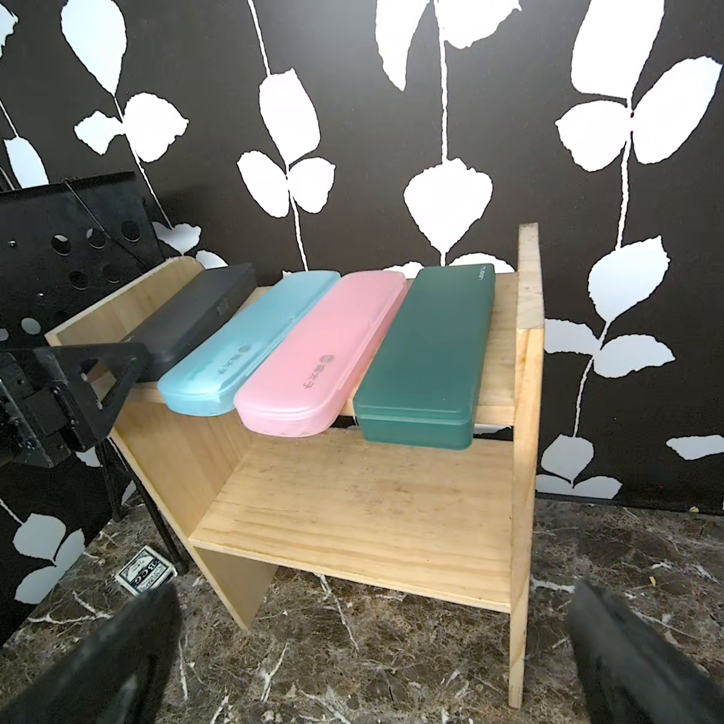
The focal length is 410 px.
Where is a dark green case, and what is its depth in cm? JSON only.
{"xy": [416, 400], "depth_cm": 23.0}
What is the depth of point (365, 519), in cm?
46.8
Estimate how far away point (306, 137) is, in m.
0.515
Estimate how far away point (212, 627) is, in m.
0.625
